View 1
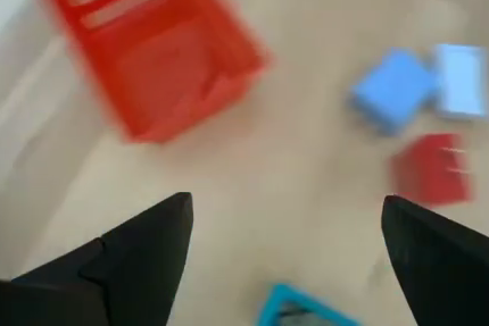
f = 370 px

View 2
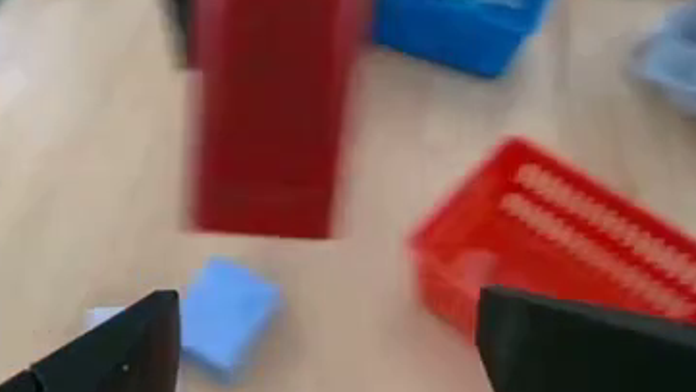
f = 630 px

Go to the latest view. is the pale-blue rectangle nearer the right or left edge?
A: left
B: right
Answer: A
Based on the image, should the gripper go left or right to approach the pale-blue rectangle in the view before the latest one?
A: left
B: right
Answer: B
